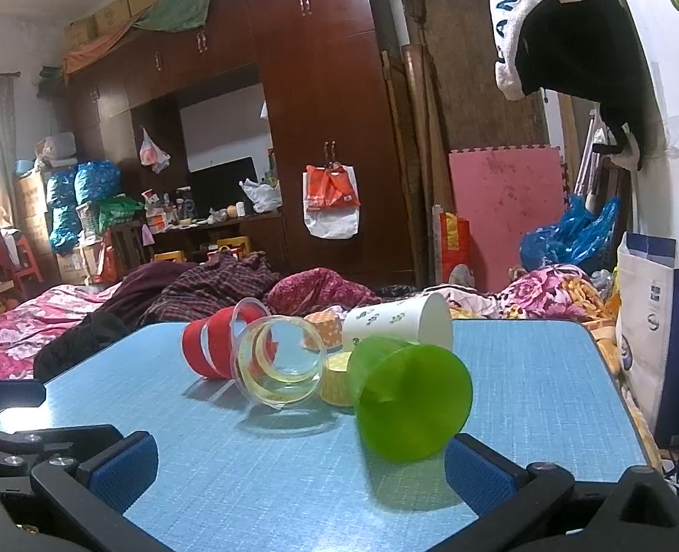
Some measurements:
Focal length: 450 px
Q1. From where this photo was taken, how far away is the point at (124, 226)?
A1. 3125 millimetres or so.

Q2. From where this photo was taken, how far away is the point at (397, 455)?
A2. 265 millimetres or so.

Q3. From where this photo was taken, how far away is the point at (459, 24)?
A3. 2645 millimetres or so.

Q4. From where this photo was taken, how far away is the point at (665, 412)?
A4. 626 millimetres or so.

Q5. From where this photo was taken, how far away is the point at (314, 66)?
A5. 2550 millimetres or so.

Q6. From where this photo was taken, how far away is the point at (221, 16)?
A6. 2663 millimetres or so.

